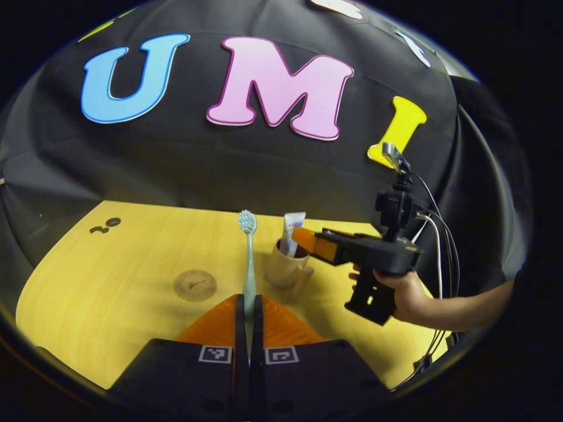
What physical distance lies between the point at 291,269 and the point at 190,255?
237mm

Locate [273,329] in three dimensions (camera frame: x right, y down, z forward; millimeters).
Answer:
(-1, 77, 88)

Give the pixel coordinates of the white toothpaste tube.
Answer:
(289, 224)

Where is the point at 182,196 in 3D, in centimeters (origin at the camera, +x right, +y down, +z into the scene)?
(-29.6, -5.3, 50.7)

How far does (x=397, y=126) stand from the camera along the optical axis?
500 mm

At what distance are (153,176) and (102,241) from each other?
259 mm

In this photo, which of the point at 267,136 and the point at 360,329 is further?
the point at 267,136

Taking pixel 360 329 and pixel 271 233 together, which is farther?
pixel 271 233

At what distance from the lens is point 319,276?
0.442m

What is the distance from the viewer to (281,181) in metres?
0.548

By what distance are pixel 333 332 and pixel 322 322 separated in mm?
35

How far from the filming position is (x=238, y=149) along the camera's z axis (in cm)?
46.1

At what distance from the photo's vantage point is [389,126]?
501 millimetres

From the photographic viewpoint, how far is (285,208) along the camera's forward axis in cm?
61.3

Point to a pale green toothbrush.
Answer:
(248,266)

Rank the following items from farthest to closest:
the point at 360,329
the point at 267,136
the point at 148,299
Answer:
the point at 267,136
the point at 360,329
the point at 148,299

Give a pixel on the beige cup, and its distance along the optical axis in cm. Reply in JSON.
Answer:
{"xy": [284, 272], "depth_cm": 34.2}

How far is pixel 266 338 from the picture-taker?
0.077m

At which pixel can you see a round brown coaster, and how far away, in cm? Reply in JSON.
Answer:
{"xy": [194, 285], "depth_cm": 31.7}

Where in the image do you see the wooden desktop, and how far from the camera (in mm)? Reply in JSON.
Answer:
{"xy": [123, 316], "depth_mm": 186}

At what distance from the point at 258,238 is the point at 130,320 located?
40.2 cm

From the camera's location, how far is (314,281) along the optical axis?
0.424m
